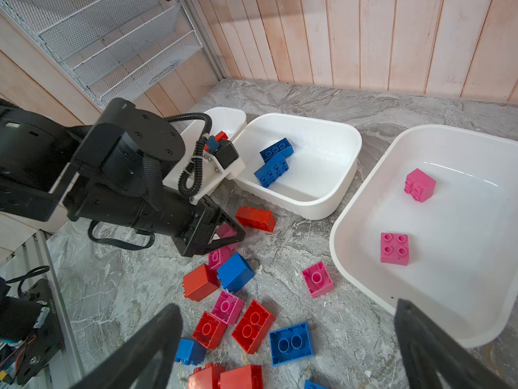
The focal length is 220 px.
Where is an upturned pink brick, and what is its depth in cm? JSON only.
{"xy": [317, 279], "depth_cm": 29.0}
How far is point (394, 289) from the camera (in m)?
0.266
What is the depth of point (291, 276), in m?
0.316
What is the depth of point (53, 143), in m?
0.197
